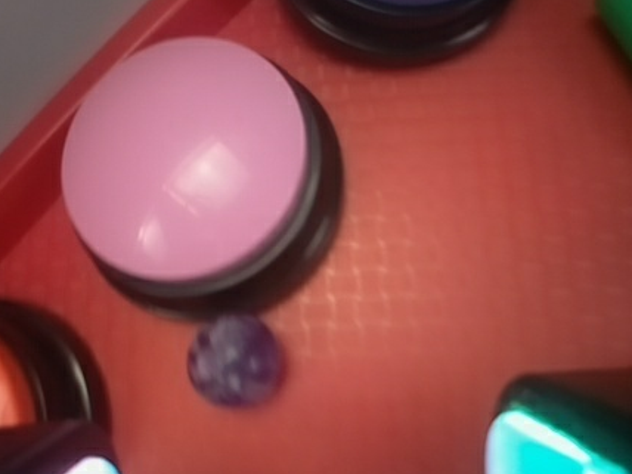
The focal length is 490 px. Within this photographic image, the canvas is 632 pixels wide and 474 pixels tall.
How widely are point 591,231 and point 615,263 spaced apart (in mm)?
12

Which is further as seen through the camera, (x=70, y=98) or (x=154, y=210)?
(x=70, y=98)

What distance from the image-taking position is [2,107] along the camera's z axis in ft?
0.498

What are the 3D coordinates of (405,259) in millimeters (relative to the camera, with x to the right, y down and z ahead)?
(28, 7, 152)

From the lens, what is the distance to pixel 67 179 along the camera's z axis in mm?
134

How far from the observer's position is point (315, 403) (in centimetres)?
14.3

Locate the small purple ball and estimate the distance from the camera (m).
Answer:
[237, 358], 0.126 m

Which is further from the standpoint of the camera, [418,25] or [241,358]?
[418,25]

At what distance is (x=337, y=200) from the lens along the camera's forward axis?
0.489 feet

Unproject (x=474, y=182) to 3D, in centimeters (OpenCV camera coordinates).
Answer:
(5.0, -1.8, 15.6)

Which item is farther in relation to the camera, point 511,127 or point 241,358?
point 511,127

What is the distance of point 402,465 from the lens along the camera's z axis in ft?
0.450

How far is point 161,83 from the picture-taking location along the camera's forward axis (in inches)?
5.41

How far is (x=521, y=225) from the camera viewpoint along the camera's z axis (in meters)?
0.152

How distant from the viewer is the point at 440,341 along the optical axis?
145 millimetres

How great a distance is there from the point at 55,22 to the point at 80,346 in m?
0.102

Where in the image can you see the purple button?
[192,158]

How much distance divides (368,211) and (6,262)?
12.5cm

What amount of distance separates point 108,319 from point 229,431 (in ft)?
0.177
